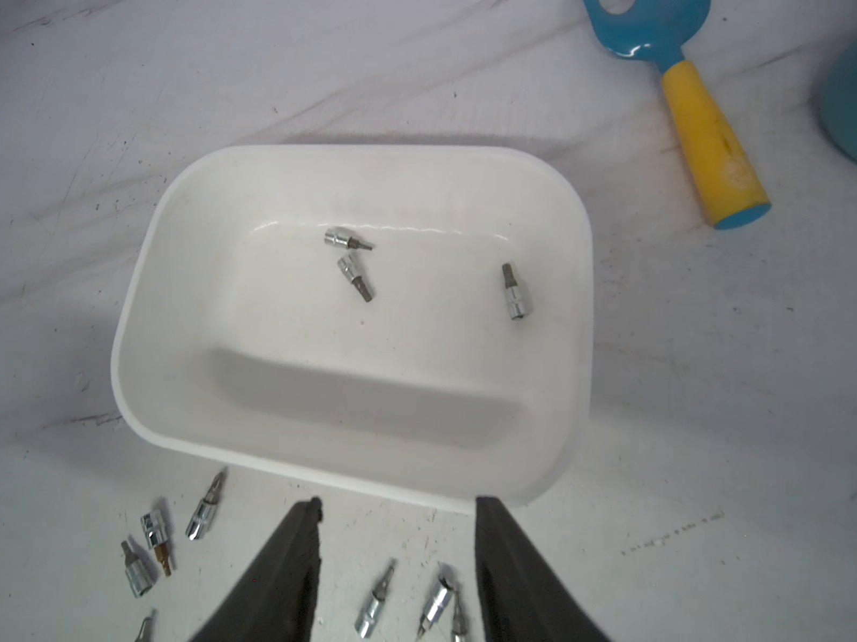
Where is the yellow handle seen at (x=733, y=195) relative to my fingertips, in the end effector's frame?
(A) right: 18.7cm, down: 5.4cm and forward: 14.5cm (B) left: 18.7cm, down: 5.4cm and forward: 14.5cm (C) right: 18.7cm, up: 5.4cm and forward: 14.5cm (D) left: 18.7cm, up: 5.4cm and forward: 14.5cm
C
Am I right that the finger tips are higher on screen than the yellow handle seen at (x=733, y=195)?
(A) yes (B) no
B
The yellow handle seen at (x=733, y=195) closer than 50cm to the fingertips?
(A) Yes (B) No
A
